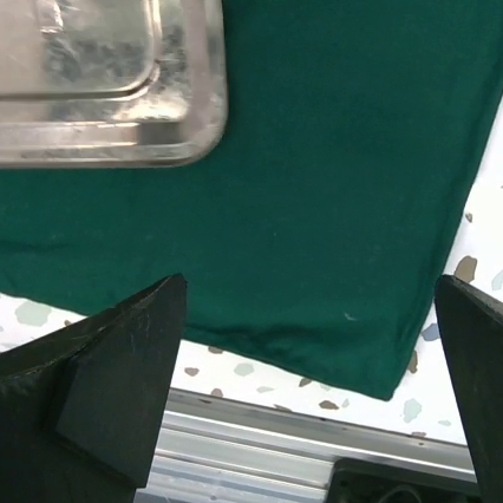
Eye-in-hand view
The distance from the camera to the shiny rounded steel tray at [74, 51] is 24 cm.
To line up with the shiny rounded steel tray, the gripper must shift left.
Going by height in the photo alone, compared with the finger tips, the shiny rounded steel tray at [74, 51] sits higher.
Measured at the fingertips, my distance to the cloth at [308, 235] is 12 cm.
